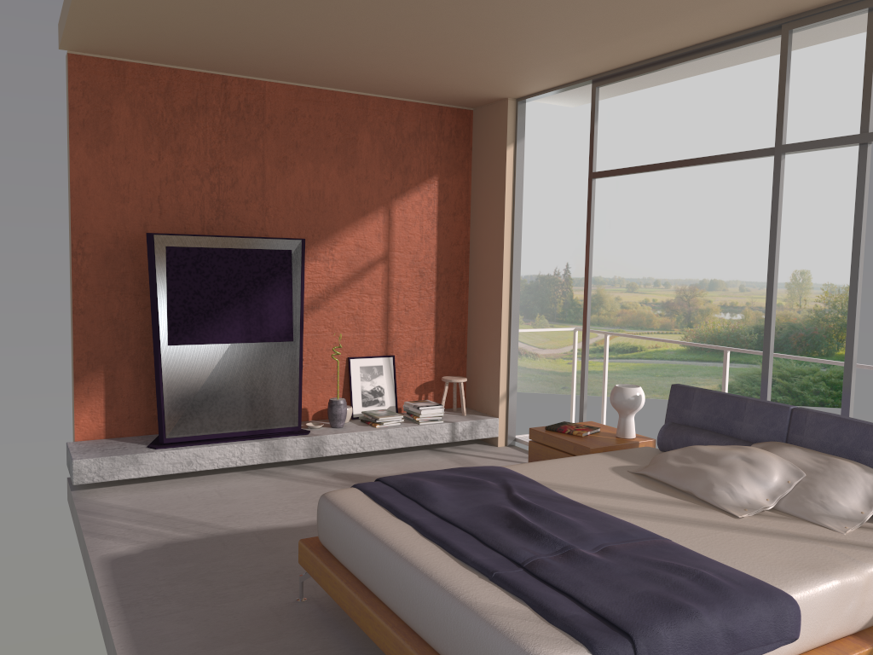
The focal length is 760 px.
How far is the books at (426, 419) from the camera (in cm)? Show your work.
Opposite edges: (404, 418), (443, 419)
Real size ≈ 35.1 cm
Size in pixels = √((443 - 404)² + (419 - 418)²) = 39 px
Depth = focal length × real size / size in pixels = 760 × 35.1 / 39 = 684.0 cm
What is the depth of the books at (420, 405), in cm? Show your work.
Opposite edges: (403, 408), (442, 405)
Real size ≈ 35.2 cm
Size in pixels = √((442 - 403)² + (408 - 405)²) = 39 px
Depth = focal length × real size / size in pixels = 760 × 35.2 / 39 = 685.9 cm
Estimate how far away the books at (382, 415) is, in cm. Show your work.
Opposite edges: (361, 416), (402, 415)
Real size ≈ 35.7 cm
Size in pixels = √((402 - 361)² + (416 - 415)²) = 41 px
Depth = focal length × real size / size in pixels = 760 × 35.7 / 41 = 661.8 cm
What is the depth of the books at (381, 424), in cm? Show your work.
Opposite edges: (360, 421), (402, 423)
Real size ≈ 36.9 cm
Size in pixels = √((402 - 360)² + (423 - 421)²) = 42 px
Depth = focal length × real size / size in pixels = 760 × 36.9 / 42 = 667.7 cm
